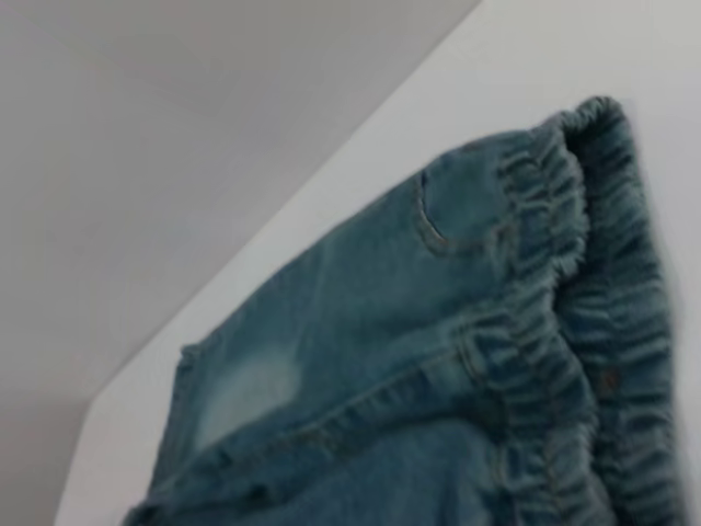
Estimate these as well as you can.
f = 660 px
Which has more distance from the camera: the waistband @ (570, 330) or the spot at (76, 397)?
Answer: The spot at (76, 397).
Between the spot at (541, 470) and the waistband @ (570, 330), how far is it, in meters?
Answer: 0.050 meters.
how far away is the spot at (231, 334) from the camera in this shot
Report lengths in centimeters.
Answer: 55.8 centimeters.
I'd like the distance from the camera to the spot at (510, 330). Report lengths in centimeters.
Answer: 24.2 centimeters.
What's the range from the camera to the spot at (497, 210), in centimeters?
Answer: 30.5 centimeters.
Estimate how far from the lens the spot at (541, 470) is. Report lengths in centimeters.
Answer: 22.0 centimeters.
